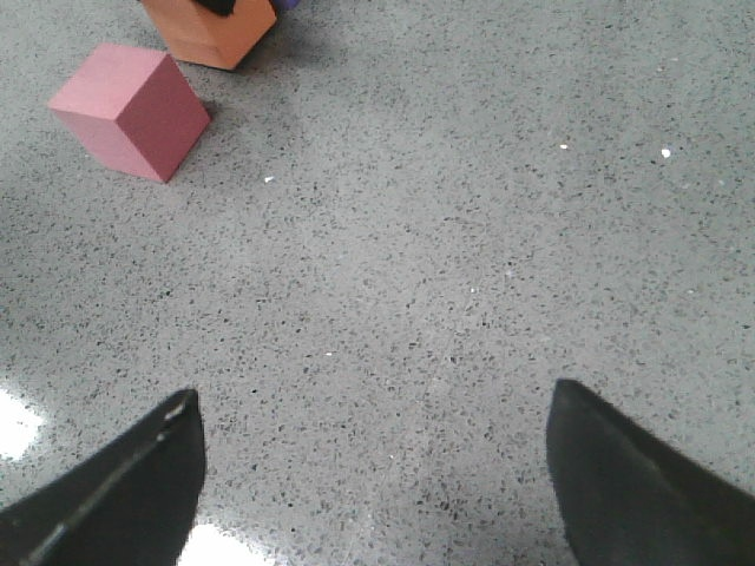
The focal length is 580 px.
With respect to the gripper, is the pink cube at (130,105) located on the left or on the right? left
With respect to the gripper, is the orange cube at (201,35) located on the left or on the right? left
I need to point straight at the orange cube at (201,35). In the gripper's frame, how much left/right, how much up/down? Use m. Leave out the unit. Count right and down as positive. [-0.126, -0.080]
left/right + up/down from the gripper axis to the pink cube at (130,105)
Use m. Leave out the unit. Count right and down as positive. [-0.149, -0.040]
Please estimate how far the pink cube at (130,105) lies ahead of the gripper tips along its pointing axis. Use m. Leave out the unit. 0.260
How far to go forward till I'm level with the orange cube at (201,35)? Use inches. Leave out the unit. 13.4
